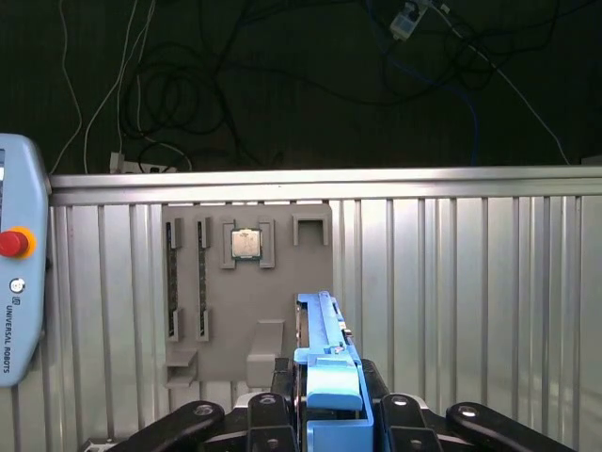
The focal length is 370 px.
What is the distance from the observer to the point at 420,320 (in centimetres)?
47.0

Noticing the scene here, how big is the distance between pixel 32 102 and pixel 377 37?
1.222 meters

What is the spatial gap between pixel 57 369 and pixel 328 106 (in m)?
1.086

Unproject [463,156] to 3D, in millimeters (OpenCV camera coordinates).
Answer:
(566, -260, 1293)

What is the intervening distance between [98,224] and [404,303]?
0.397 metres

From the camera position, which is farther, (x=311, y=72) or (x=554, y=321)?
(x=311, y=72)

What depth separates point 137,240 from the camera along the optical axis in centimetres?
46.2

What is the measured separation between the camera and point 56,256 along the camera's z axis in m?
0.461

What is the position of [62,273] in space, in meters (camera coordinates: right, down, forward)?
(-0.300, 0.053, 0.462)

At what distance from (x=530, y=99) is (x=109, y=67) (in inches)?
57.86

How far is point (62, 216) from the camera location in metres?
0.459

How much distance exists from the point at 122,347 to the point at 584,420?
1.972 feet

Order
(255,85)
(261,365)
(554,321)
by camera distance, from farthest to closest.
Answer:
1. (255,85)
2. (554,321)
3. (261,365)

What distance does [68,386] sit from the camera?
469 millimetres

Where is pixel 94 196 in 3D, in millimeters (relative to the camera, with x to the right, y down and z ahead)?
(-256, -43, 457)

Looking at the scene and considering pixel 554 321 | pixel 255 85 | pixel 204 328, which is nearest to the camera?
pixel 204 328

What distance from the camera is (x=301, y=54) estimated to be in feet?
4.147

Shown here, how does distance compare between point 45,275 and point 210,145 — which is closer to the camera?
point 45,275

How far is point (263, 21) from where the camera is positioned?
1256 mm

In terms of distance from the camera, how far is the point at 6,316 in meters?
0.427

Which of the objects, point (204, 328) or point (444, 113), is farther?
point (444, 113)

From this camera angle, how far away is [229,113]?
4.176 ft

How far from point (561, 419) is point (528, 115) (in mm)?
1139
